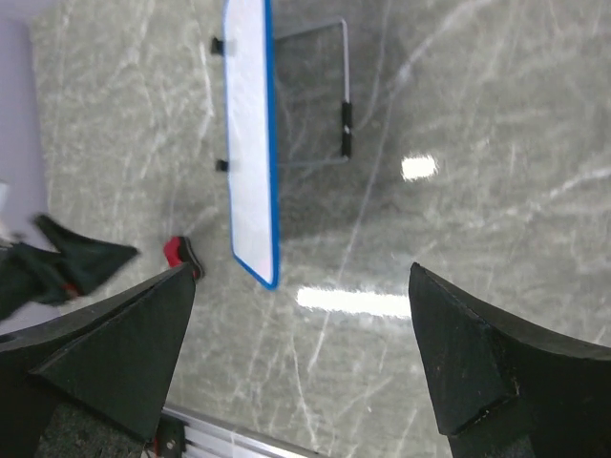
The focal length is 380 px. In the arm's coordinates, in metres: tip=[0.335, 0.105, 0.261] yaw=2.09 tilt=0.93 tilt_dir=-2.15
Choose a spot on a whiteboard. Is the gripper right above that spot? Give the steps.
Whiteboard: at (246, 18)
Spot straight below the gripper: (447, 227)
Offset right in the picture ≈ -0.143 m
Offset up in the picture ≈ 0.184 m
Picture right, in the arm's axes = (cos(yaw), sin(yaw)) = (cos(2.09), sin(2.09)) = (-0.496, 0.868)
Picture up, in the arm's axes = (-sin(yaw), cos(yaw)) = (-0.868, -0.496)
Move = offset right × picture right + offset up × picture up = -0.143 × (-0.496, 0.868) + 0.184 × (-0.868, -0.496) = (-0.089, -0.215) m
Goal = tip + move = (0.335, 0.105) + (-0.089, -0.215) = (0.246, -0.110) m
Distance to move = √((-0.089)² + (-0.215)²) = 0.233 m
Lined up (within 0.02 m)? 0.233 ≥ 0.02, so no
